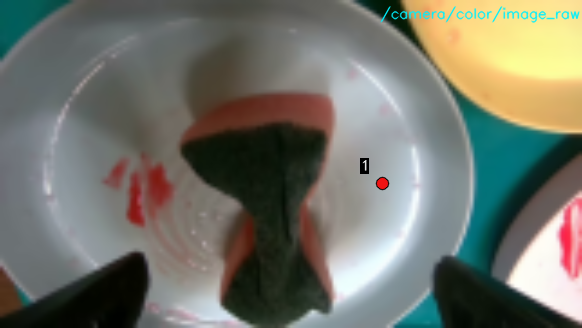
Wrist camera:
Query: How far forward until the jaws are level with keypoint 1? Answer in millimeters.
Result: About 46 mm
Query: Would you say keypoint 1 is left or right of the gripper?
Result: Right
